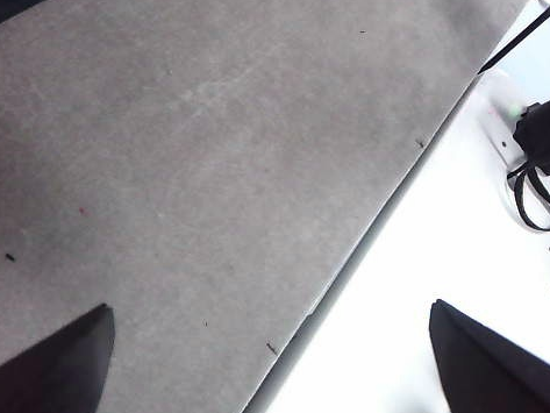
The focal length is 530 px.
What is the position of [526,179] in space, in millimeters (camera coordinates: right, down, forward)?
(237, -25, 501)

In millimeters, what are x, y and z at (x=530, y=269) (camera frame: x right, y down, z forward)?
(227, 56, 473)

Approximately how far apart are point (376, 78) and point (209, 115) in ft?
0.53

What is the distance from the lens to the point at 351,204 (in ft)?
1.29

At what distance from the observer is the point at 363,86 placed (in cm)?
43.1

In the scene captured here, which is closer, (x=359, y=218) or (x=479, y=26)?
(x=359, y=218)

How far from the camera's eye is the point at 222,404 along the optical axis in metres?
0.31

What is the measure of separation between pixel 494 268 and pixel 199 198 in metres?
0.27

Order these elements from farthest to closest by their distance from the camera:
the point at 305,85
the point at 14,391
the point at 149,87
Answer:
1. the point at 305,85
2. the point at 149,87
3. the point at 14,391

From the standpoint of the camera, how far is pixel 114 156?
1.029ft

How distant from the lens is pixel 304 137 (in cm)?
38.7

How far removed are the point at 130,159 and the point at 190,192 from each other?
4.1 centimetres

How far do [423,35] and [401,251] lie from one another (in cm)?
21.3

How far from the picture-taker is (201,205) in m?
0.33

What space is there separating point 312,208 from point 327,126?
7.0cm

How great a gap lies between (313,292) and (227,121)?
0.13m

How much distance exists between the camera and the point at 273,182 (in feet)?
1.20

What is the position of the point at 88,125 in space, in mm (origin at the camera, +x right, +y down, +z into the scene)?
(-110, -48, 310)

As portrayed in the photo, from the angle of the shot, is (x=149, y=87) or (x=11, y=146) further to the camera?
(x=149, y=87)

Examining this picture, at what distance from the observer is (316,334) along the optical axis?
351 mm

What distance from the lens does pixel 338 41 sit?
1.413 feet

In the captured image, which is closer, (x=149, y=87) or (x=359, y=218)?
(x=149, y=87)

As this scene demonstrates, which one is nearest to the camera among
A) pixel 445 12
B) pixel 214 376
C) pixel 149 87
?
pixel 214 376
